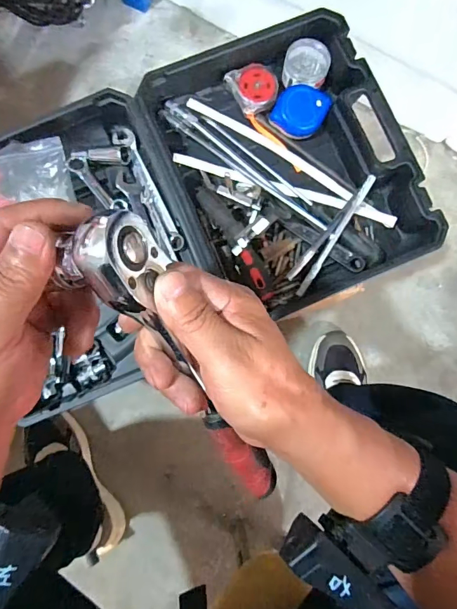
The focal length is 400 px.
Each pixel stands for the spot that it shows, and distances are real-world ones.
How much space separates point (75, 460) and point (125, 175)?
0.462m

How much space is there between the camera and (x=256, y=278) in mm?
488

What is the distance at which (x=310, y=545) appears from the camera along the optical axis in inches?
9.28

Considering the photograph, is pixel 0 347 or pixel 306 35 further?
pixel 306 35

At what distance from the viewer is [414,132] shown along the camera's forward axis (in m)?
0.804

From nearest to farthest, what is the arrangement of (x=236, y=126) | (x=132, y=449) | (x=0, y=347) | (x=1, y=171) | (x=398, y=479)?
(x=0, y=347) → (x=398, y=479) → (x=1, y=171) → (x=236, y=126) → (x=132, y=449)

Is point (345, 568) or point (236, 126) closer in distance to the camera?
point (345, 568)

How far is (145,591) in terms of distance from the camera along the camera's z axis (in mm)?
696

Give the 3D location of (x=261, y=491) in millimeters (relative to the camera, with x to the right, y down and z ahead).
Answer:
(25, 141, 303)

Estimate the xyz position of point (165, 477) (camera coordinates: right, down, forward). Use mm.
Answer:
(-113, 314, 730)

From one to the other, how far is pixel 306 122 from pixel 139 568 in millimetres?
765

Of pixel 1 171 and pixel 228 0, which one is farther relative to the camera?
pixel 228 0

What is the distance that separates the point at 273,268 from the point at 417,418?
24.4 cm

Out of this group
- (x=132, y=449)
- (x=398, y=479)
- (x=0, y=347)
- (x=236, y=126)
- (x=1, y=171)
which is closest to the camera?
(x=0, y=347)

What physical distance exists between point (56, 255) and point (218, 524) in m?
0.662

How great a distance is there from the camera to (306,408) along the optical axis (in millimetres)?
214

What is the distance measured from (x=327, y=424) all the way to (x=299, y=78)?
0.502 m

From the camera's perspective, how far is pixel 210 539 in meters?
0.709

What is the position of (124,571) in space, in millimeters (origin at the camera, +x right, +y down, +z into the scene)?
(-181, 463, 699)

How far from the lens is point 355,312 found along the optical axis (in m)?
0.758

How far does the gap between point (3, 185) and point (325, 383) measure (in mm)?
557

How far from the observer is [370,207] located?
1.754 ft

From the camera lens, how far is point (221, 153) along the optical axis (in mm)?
539
